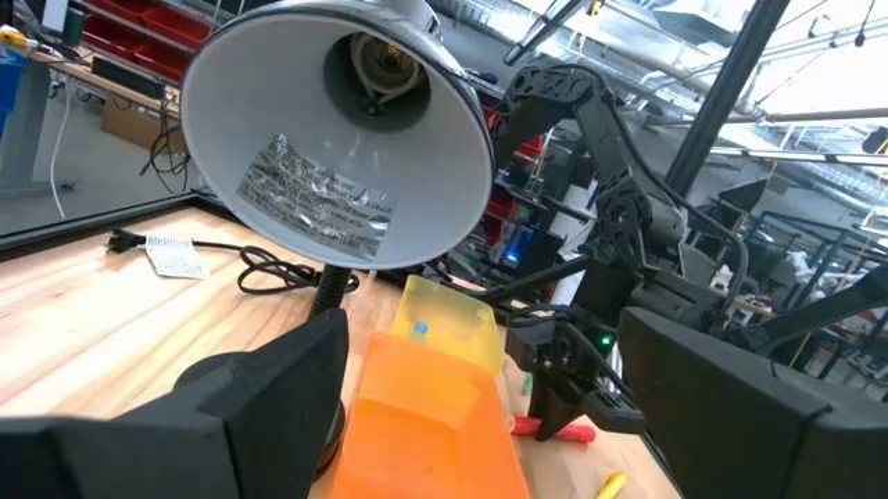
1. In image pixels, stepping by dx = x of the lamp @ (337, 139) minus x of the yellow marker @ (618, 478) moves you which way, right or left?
left
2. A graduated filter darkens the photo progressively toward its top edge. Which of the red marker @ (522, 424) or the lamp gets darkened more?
the lamp
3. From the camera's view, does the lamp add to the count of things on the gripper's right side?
no
